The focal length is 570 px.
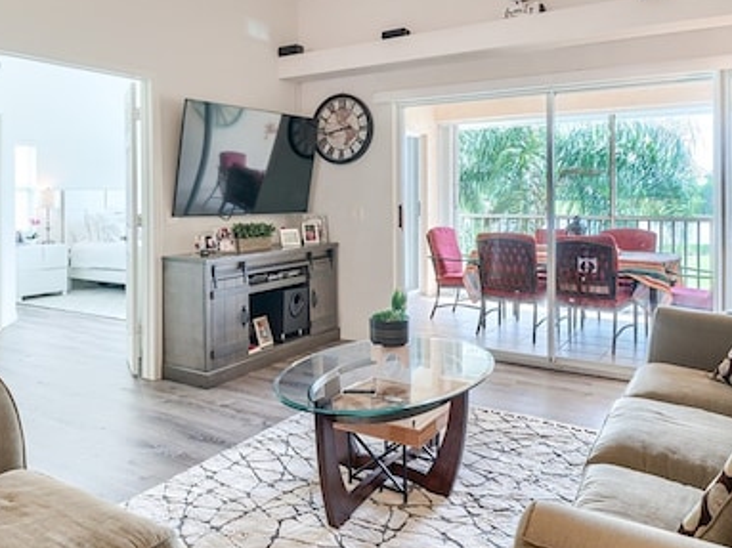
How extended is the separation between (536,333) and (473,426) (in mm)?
1959

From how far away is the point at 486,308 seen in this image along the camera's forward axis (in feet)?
17.7

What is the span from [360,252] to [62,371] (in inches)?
102

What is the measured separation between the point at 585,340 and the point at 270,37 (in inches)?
146

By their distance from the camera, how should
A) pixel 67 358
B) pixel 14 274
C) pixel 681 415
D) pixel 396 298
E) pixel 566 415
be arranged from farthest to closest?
1. pixel 14 274
2. pixel 67 358
3. pixel 566 415
4. pixel 396 298
5. pixel 681 415

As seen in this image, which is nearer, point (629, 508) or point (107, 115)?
point (629, 508)

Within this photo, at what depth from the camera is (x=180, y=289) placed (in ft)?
13.2

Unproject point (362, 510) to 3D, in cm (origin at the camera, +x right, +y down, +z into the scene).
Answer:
(-3, 97, 254)

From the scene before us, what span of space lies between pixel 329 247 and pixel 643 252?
2486mm

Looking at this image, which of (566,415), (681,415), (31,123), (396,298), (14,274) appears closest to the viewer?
(681,415)

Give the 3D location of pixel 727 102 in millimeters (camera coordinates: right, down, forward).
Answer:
(2324, -1136, 3862)

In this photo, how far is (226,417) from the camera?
3.49 metres

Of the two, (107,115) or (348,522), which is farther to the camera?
(107,115)

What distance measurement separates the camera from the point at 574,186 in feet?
15.1

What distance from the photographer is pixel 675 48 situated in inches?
154

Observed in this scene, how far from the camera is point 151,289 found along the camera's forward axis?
13.2 ft

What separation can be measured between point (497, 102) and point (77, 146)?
6442 mm

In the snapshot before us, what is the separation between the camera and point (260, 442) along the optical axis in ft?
10.3

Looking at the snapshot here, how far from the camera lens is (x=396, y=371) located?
2.83 m

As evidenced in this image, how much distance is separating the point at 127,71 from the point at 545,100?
10.3ft

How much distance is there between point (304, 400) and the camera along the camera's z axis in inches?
92.9

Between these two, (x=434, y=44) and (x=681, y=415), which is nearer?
(x=681, y=415)

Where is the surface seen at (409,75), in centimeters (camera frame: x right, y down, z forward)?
(36, -169, 473)
